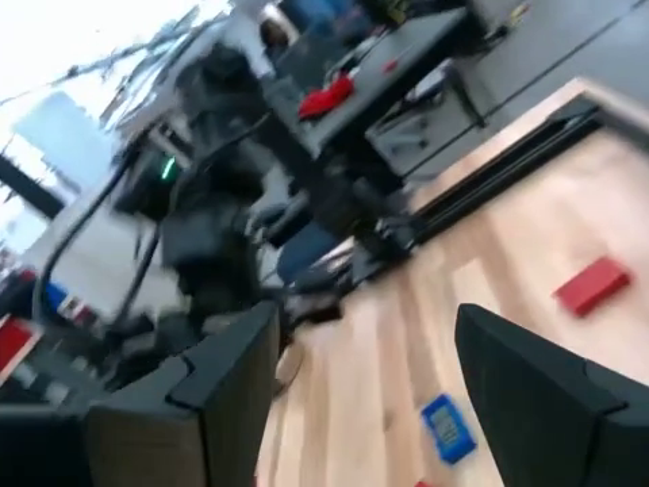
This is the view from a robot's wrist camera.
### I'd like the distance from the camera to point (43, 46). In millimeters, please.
4077 millimeters

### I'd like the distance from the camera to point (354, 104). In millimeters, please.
1065 millimeters

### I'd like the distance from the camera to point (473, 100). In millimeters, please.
1435 millimeters

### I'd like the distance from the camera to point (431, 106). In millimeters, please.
3549 millimeters

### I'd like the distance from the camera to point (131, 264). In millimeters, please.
592 millimeters

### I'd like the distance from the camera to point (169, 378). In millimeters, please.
67 millimeters

